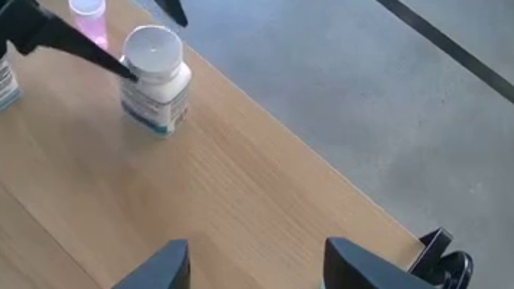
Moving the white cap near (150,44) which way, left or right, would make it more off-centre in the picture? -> left
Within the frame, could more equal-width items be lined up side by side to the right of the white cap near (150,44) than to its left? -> yes
